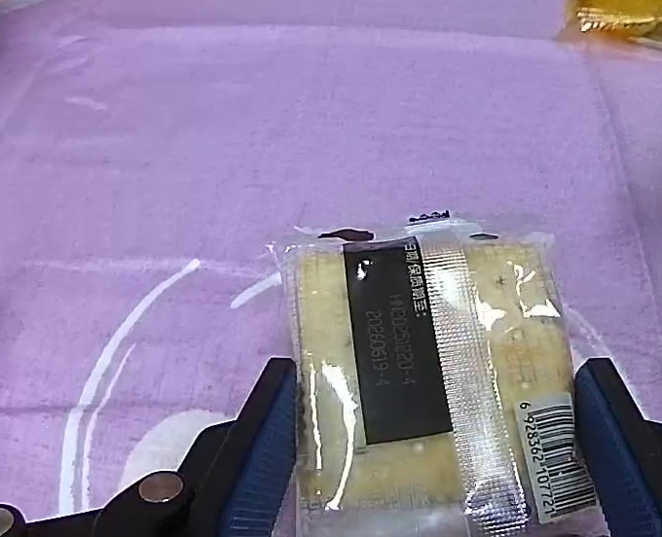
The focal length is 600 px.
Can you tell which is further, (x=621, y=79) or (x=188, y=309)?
(x=621, y=79)

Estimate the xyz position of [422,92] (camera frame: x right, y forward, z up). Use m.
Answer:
(0.033, 0.213, 0.065)

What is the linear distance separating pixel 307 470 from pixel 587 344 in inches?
3.35

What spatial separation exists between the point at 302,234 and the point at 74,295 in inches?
2.91

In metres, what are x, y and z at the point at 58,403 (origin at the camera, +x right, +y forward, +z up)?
(-0.077, 0.154, -0.038)

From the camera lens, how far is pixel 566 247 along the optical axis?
0.168 meters

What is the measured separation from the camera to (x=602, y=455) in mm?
92

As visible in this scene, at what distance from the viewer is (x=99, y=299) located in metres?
0.173

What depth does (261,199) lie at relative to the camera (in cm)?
18.9

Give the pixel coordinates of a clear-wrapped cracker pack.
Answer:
(429, 390)

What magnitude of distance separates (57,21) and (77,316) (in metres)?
0.180

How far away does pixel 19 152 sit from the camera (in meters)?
0.214

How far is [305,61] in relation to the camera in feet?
0.751

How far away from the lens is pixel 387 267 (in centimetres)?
12.7

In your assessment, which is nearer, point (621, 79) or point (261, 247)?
point (261, 247)

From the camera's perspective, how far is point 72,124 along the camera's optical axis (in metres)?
0.220

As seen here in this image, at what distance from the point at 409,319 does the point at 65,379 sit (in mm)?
102

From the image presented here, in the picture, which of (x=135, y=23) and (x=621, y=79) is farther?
(x=135, y=23)
